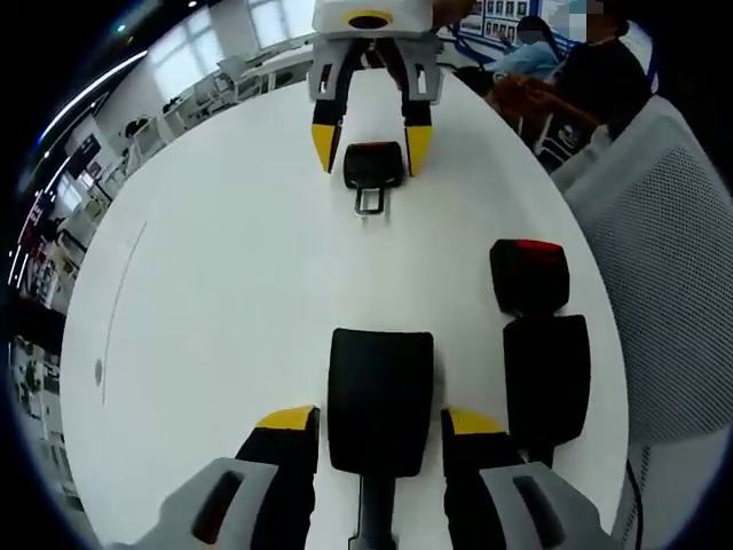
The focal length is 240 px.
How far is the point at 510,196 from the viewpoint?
0.190m

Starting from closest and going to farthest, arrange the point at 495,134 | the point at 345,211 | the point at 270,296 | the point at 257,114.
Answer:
the point at 270,296, the point at 345,211, the point at 495,134, the point at 257,114

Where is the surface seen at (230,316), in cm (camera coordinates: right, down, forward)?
(-11.3, 2.0, 16.3)

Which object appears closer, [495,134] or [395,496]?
[395,496]

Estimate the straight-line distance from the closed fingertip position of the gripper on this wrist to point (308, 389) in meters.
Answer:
0.052

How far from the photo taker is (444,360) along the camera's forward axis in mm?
140

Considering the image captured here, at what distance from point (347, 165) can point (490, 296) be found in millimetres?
156

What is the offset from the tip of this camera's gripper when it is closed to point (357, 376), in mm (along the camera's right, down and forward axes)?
(-12, -20, -9)

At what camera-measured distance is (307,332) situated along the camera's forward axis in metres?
0.154

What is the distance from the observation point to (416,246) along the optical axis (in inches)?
6.85

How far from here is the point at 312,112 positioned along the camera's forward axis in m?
0.301

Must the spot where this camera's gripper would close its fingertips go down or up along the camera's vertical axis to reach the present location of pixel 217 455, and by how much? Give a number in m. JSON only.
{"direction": "down", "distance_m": 0.063}

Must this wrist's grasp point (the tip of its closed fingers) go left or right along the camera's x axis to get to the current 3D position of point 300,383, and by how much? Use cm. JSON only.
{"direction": "left", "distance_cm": 5.2}

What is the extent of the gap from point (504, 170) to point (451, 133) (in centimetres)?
8.3

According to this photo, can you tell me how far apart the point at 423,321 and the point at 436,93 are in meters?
0.180

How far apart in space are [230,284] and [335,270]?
0.299ft

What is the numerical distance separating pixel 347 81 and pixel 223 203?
7.12 inches

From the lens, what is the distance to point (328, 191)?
0.677 feet

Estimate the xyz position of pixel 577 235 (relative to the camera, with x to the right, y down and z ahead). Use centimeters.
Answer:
(19.0, -5.3, 16.9)

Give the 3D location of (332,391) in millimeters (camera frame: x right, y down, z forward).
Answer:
(-21, 46, 105)

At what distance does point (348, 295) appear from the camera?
0.534 feet

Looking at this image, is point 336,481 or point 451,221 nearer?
point 336,481

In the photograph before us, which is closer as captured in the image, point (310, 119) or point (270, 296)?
point (270, 296)

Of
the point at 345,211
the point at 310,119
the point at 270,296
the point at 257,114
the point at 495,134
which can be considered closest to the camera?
the point at 270,296

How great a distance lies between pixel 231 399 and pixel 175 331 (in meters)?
0.091

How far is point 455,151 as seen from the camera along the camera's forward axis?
221 mm

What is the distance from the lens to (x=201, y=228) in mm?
210
